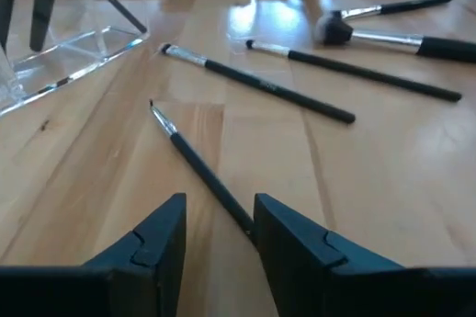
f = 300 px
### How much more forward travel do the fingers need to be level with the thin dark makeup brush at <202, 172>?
28 mm

